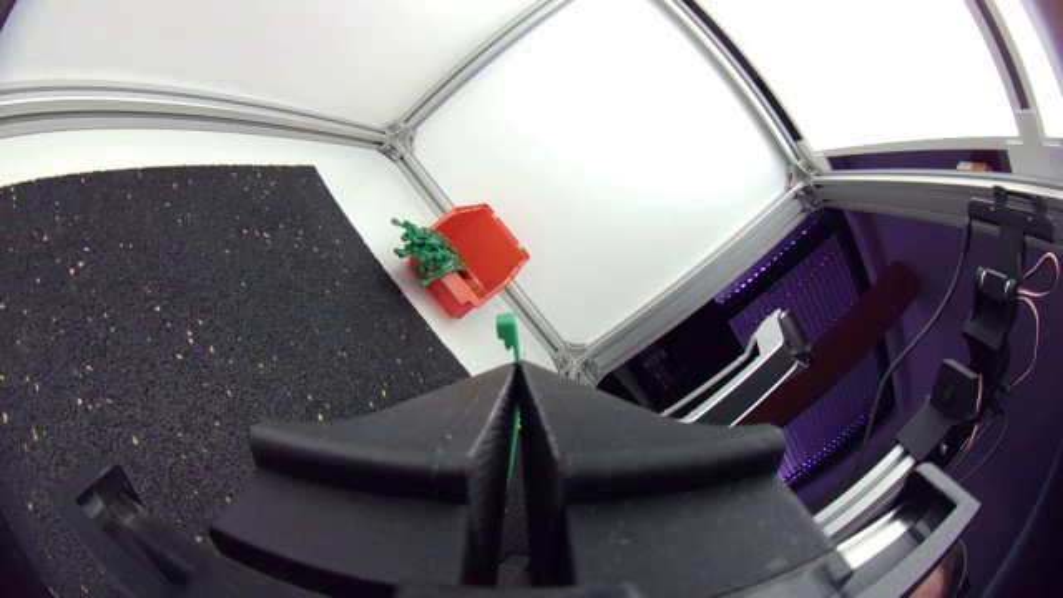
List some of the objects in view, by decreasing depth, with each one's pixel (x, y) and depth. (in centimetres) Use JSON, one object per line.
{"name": "red plastic bin", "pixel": [490, 253], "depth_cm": 76.4}
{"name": "green plastic toy", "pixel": [435, 258], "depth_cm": 48.6}

